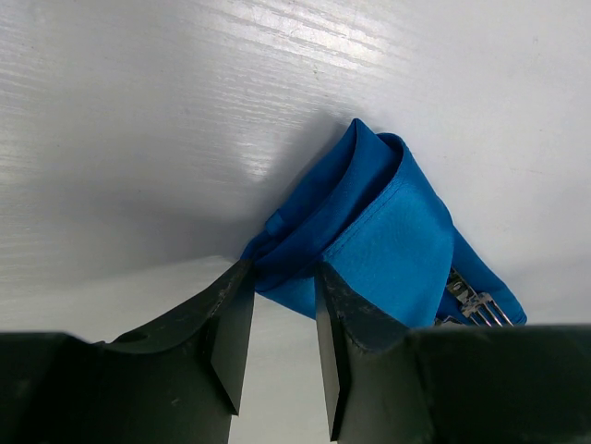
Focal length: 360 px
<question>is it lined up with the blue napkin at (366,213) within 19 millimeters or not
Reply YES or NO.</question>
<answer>NO</answer>
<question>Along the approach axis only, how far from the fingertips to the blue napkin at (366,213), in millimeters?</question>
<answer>14</answer>
